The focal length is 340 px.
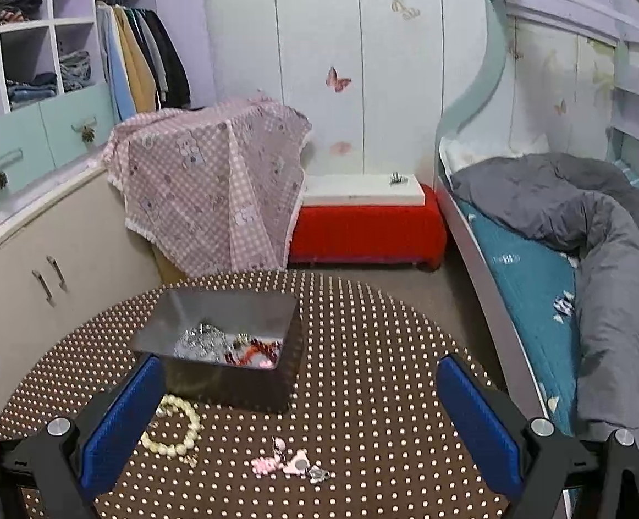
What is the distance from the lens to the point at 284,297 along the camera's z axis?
0.322 meters

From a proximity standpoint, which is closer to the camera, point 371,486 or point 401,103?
point 371,486

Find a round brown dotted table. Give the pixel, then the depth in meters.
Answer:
[356,508], 0.202 meters

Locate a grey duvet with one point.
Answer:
[631, 299]

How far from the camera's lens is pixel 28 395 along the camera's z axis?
273 millimetres

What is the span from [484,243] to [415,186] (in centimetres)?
57.0

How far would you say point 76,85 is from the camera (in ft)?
2.865

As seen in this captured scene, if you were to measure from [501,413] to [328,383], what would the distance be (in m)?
0.251

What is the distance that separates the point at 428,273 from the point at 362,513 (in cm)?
148.6

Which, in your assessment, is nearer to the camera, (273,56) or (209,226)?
(209,226)

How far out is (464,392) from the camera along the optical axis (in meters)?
0.089

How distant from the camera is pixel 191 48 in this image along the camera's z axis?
4.327 feet

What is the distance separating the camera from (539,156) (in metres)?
1.244

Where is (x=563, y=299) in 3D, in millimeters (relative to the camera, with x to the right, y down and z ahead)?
(677, 107, 758)

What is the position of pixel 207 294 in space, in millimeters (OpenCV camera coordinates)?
(-114, 36, 334)

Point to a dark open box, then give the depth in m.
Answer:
[226, 343], 0.353 m

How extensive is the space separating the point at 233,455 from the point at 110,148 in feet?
3.615

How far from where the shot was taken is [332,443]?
25.4 cm

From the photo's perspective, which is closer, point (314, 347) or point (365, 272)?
point (314, 347)

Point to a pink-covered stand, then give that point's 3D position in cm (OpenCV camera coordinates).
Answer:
(213, 189), at (-33.6, -22.2, 102.8)

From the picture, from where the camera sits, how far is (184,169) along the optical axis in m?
1.010

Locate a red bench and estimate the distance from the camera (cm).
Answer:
[367, 228], 149.1 cm

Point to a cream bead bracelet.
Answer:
(177, 431)
